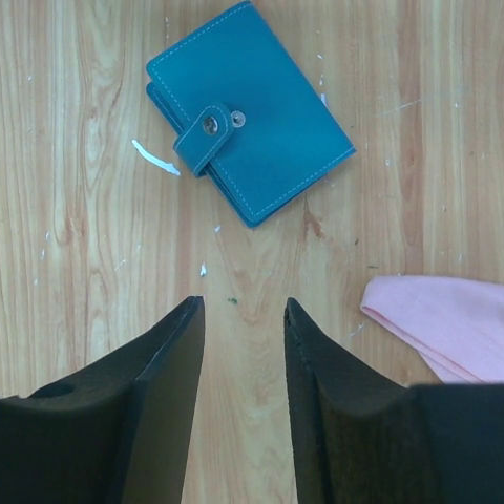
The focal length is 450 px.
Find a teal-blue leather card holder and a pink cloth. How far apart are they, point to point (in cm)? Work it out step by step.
Teal-blue leather card holder: at (264, 141), depth ≈ 25.1 cm
Pink cloth: at (492, 333), depth ≈ 27.5 cm
Offset in the image plane ≈ 17.9 cm
Depth offset = 27.5 - 25.1 = 2.4 cm
Straight-line distance = √(offset in the image plane² + depth offset²) = √(17.9² + 2.4²) = 18.1 cm
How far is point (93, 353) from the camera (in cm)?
26.7
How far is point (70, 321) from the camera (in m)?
0.265
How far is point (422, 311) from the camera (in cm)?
27.0
